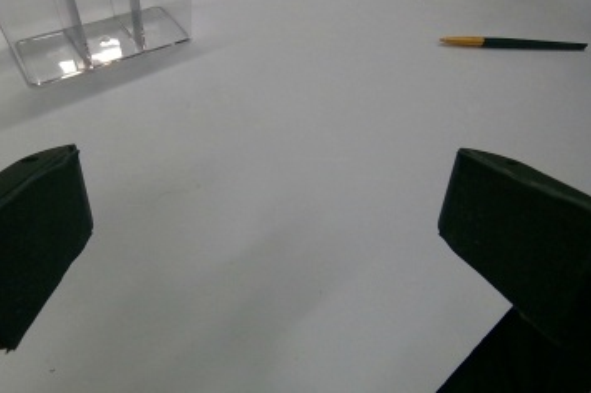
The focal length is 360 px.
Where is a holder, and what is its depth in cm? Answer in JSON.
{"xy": [72, 32], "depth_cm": 22.9}
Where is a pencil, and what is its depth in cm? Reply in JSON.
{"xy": [456, 40], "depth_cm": 31.7}
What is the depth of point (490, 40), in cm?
31.8
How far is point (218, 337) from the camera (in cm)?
16.0
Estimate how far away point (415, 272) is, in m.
0.188
